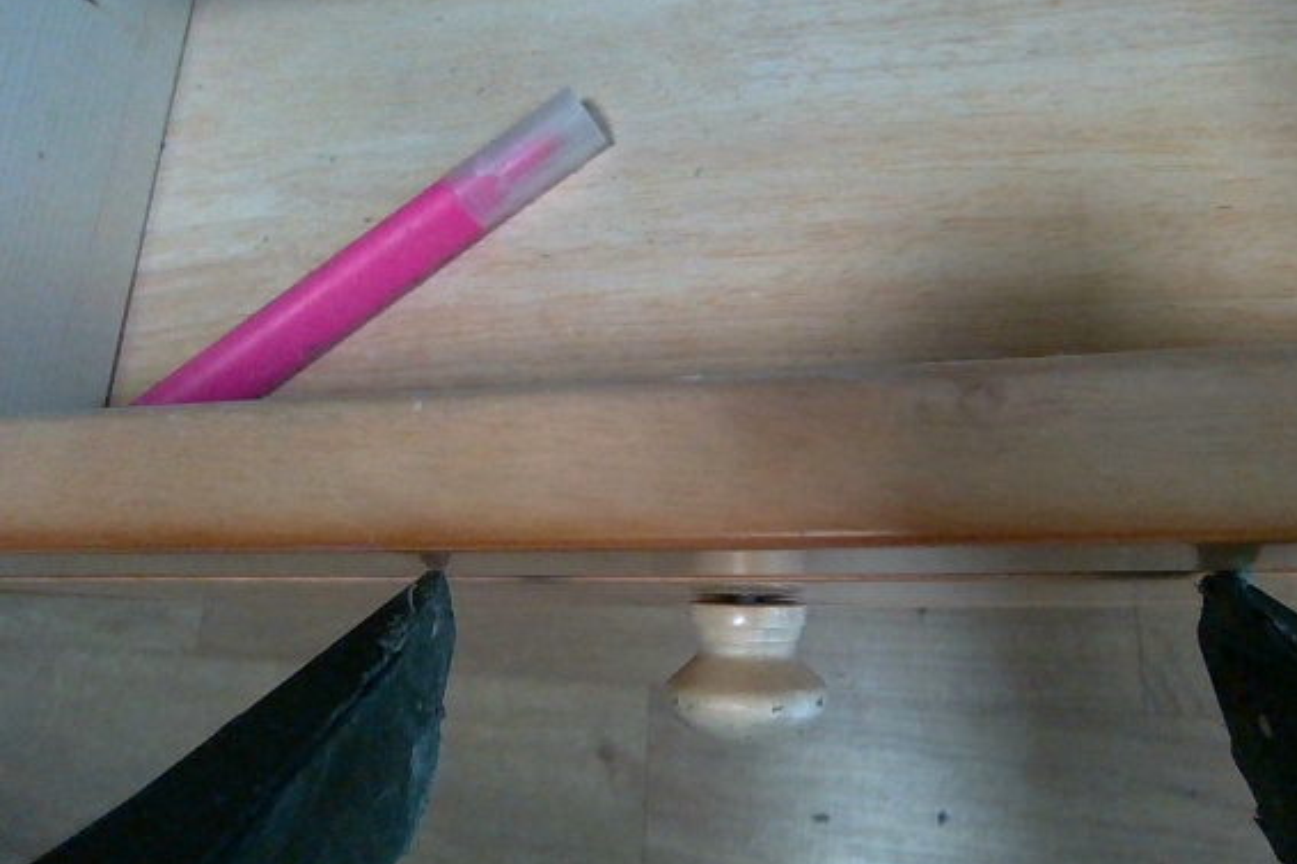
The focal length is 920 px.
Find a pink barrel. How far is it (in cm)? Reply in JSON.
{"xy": [299, 315], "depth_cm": 20.6}
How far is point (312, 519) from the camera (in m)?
0.094
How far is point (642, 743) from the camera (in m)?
0.463
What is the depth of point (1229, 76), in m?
0.180
